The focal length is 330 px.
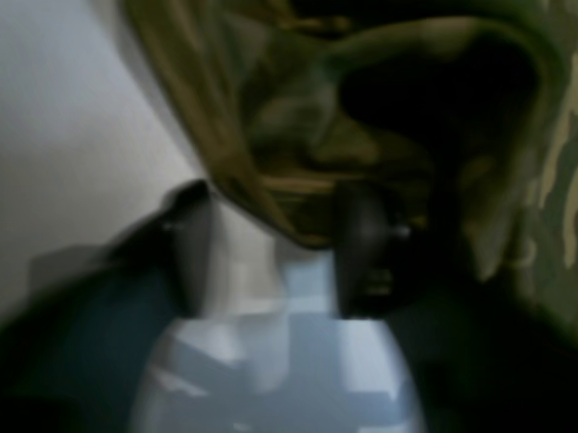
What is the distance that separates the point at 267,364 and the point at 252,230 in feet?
0.173

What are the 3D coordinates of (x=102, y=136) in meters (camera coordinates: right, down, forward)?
(-0.066, -0.028, 0.114)

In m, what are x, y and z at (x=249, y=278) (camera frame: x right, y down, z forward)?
(-0.016, 0.025, 0.128)

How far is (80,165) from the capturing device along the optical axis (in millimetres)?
113

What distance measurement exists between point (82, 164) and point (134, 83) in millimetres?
34

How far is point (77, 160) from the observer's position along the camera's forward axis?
4.43 inches

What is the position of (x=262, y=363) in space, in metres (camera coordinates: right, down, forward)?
(-0.010, 0.057, 0.126)

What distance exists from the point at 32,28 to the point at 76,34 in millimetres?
15

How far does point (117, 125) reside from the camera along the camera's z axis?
11.4cm

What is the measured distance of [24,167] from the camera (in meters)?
0.111

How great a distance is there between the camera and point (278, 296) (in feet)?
0.421

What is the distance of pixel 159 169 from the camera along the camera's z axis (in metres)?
0.116

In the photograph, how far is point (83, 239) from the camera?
113mm

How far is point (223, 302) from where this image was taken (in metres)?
0.127

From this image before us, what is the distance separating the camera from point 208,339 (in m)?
0.126
